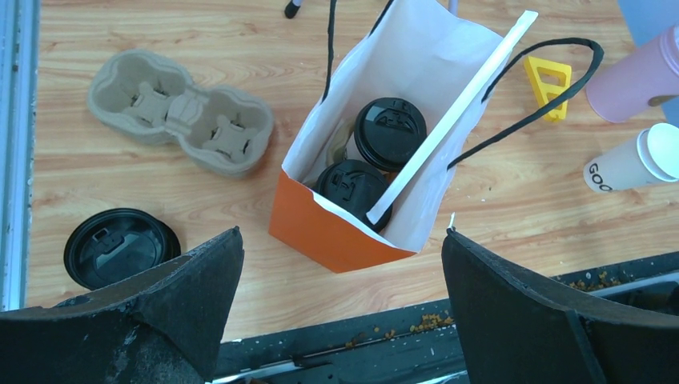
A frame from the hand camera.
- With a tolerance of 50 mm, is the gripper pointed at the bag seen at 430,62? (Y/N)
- N.
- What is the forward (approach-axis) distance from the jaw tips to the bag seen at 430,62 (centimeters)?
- Approx. 24.2 cm.
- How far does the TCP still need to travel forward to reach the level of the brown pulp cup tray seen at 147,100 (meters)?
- Approx. 0.300 m.
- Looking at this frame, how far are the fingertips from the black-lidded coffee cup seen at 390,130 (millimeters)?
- Approx. 265 mm.
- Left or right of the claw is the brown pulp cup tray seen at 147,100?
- Left.
